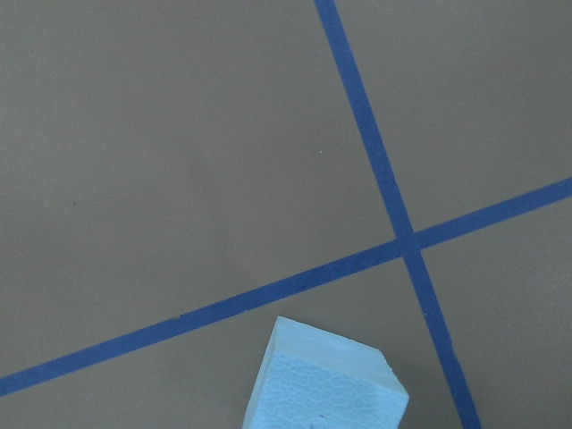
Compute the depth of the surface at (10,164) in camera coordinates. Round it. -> 23 centimeters.
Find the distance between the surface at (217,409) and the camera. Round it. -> 23 centimeters.
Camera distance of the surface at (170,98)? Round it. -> 22 centimeters.
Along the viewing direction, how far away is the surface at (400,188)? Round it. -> 23 centimeters.
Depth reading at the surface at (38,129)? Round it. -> 22 centimeters.
